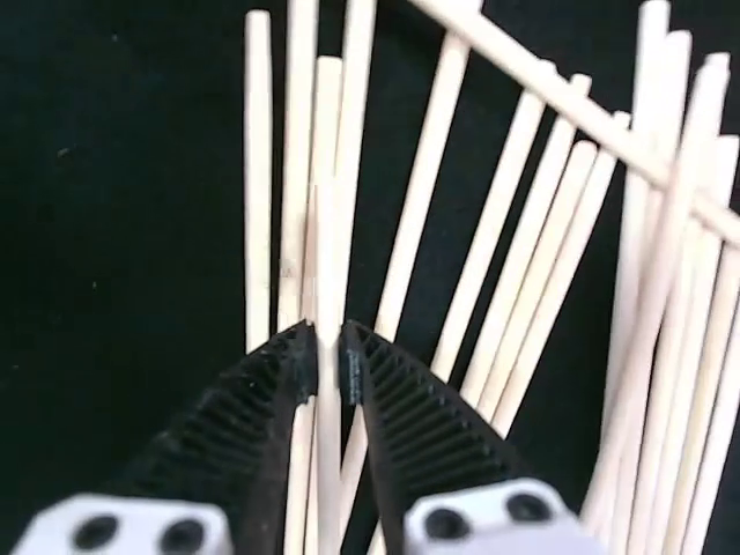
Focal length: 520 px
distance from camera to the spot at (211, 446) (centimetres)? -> 9.1 cm
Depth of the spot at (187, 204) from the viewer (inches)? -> 5.0 in
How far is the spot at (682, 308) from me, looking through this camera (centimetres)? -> 14.1 cm
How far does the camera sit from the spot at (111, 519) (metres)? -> 0.073 m
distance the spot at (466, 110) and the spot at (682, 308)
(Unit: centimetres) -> 7.9 cm
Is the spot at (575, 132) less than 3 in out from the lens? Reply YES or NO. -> NO
